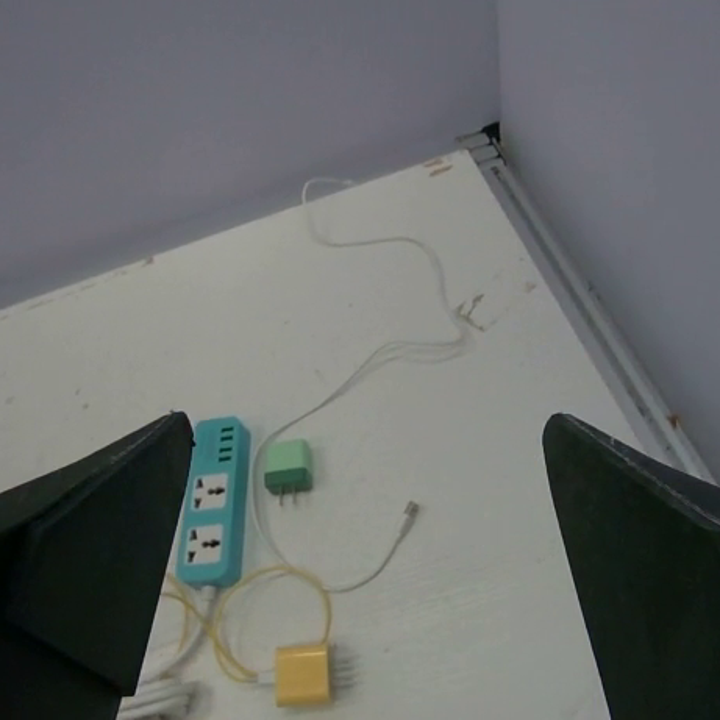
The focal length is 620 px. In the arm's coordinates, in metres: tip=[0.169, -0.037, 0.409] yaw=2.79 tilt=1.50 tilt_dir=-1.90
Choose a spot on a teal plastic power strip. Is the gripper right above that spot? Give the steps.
Teal plastic power strip: pixel (211, 544)
Going straight down, the gripper lands at: (479, 676)
Gap right in the picture ≈ -0.221 m
Gap up in the picture ≈ 0.104 m
Picture right, in the arm's axes = (cos(yaw), sin(yaw)) = (cos(2.79), sin(2.79)) = (-0.939, 0.344)
Picture up, in the arm's axes = (-sin(yaw), cos(yaw)) = (-0.344, -0.939)
Move = gap right × picture right + gap up × picture up = -0.221 × (-0.939, 0.344) + 0.104 × (-0.344, -0.939) = (0.172, -0.174) m
New position = tip + move = (0.169, -0.037) + (0.172, -0.174) = (0.341, -0.211) m
Distance to move = √(0.172² + (-0.174)²) = 0.245 m
Lined up (within 0.02 m)? 0.245 ≥ 0.02, so no
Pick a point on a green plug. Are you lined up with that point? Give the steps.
Green plug: pixel (288, 458)
Going straight down, the gripper lands at: (479, 676)
Gap right in the picture ≈ -0.159 m
Gap up in the picture ≈ 0.184 m
Picture right, in the arm's axes = (cos(yaw), sin(yaw)) = (cos(2.79), sin(2.79)) = (-0.939, 0.344)
Picture up, in the arm's axes = (-sin(yaw), cos(yaw)) = (-0.344, -0.939)
Move = gap right × picture right + gap up × picture up = -0.159 × (-0.939, 0.344) + 0.184 × (-0.344, -0.939) = (0.086, -0.227) m
New position = tip + move = (0.169, -0.037) + (0.086, -0.227) = (0.255, -0.264) m
Distance to move = √(0.086² + (-0.227)²) = 0.243 m
Lined up (within 0.02 m)? 0.243 ≥ 0.02, so no
